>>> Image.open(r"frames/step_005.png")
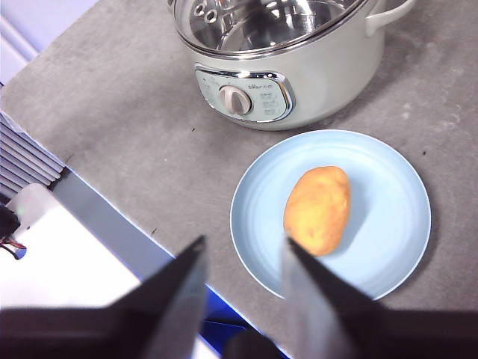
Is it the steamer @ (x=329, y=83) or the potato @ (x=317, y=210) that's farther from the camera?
The steamer.

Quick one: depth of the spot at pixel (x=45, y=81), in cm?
67.3 centimeters.

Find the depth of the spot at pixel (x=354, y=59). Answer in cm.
35.7 centimeters.

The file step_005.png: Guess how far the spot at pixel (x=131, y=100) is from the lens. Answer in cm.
56.6 centimeters.

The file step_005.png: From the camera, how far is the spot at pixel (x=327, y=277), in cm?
9.6 centimeters.

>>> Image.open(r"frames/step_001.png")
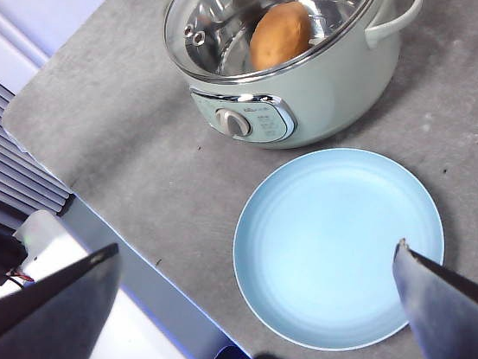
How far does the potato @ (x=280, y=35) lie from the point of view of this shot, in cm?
42.0 centimeters.

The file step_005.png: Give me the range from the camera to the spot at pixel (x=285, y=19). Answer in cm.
47.3 centimeters.

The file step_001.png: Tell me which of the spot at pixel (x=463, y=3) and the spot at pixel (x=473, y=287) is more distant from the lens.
The spot at pixel (x=463, y=3).

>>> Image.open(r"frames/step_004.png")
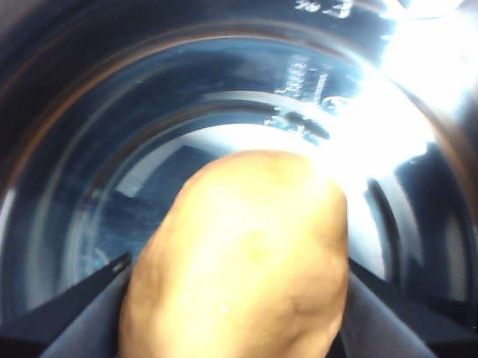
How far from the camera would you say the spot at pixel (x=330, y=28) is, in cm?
12.3 centimeters.

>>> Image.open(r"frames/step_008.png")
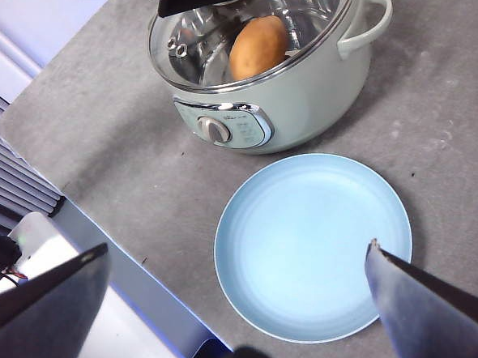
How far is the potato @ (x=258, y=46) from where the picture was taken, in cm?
42.3 centimeters.

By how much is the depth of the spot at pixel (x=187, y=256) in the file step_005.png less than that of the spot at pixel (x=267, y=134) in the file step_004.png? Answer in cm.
5.1 centimeters.

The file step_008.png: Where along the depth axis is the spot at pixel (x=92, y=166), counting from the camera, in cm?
58.8 centimeters.

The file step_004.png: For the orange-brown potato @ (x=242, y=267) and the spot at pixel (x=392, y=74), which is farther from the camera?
The spot at pixel (x=392, y=74).

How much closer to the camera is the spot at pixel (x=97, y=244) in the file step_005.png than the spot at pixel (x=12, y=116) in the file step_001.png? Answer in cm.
32.7 centimeters.

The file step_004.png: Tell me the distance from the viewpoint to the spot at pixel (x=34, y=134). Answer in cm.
12.6 centimeters.

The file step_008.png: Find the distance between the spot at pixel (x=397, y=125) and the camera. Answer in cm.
41.9 centimeters.

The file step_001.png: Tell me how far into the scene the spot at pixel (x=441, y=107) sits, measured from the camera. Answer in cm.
40.9 centimeters.

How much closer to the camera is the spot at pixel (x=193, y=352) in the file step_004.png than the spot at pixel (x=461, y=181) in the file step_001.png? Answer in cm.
28.6 centimeters.

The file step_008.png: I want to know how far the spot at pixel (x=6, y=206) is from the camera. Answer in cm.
151.0 centimeters.

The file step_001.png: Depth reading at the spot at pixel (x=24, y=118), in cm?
74.9 centimeters.

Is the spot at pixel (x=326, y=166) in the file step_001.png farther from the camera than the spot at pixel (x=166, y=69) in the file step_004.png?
Yes.

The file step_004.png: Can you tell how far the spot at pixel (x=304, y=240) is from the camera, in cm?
9.0 centimeters.

